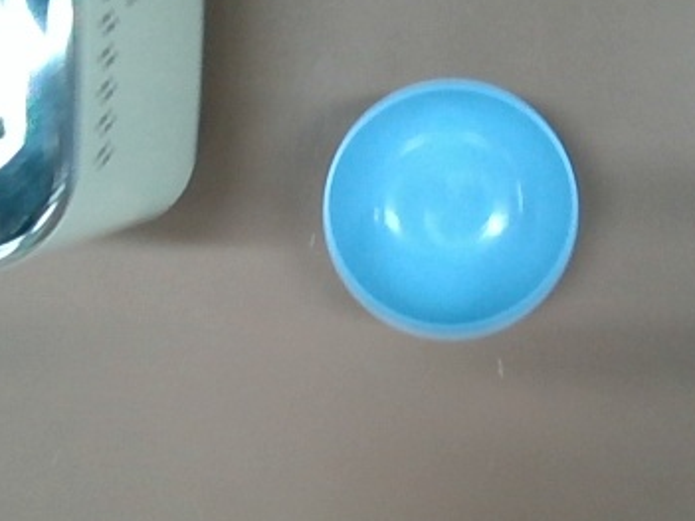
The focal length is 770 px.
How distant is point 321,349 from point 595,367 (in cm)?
16.8

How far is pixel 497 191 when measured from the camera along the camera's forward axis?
1.415ft

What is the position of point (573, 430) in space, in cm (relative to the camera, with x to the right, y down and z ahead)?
(14.1, 10.6, 46.5)

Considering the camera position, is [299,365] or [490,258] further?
[299,365]

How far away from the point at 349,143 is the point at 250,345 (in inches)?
5.75

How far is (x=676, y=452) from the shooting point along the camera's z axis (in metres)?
0.458

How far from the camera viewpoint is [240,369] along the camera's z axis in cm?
48.4

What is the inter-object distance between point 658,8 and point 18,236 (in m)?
0.346

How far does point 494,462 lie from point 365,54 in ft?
0.853

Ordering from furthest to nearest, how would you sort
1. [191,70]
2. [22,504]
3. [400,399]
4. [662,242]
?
1. [22,504]
2. [400,399]
3. [662,242]
4. [191,70]

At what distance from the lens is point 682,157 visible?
43.1 centimetres

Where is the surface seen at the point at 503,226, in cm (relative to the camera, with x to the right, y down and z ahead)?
(9.0, -1.9, 43.4)

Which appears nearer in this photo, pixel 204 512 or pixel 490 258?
pixel 490 258

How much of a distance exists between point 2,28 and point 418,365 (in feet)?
0.943

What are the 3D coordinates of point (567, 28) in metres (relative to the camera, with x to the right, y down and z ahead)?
(0.124, -0.130, 0.429)

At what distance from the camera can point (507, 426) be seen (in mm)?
470

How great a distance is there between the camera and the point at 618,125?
1.423ft

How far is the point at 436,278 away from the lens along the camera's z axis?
44.1 cm

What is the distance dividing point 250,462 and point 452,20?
0.297 meters

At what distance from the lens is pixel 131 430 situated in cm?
49.9

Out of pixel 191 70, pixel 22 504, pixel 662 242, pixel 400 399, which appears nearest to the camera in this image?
pixel 191 70

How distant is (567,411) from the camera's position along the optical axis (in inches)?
18.25

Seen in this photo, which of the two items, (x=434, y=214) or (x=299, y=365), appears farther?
(x=299, y=365)
